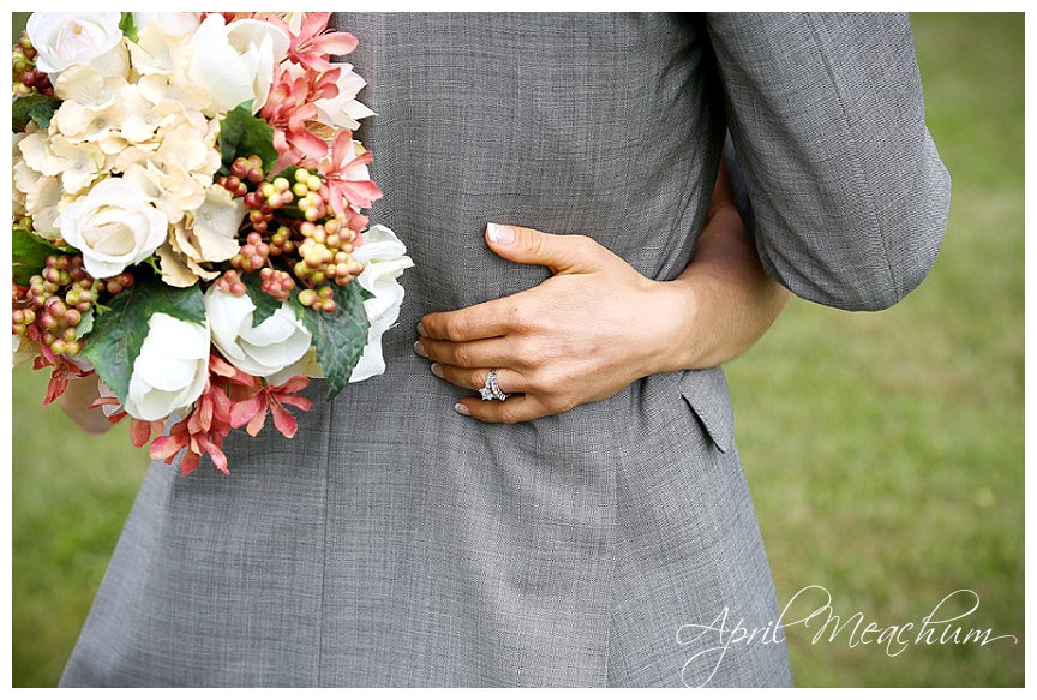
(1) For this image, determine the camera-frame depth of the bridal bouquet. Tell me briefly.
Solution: Close to 926 mm.
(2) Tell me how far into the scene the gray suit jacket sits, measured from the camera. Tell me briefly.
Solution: About 1086 mm.
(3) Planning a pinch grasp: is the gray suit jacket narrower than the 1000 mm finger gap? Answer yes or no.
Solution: Yes.
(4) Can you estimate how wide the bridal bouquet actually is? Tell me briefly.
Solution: About 267 mm, judging by the image.
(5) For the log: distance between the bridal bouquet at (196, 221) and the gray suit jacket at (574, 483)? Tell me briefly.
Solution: roughly 332 mm
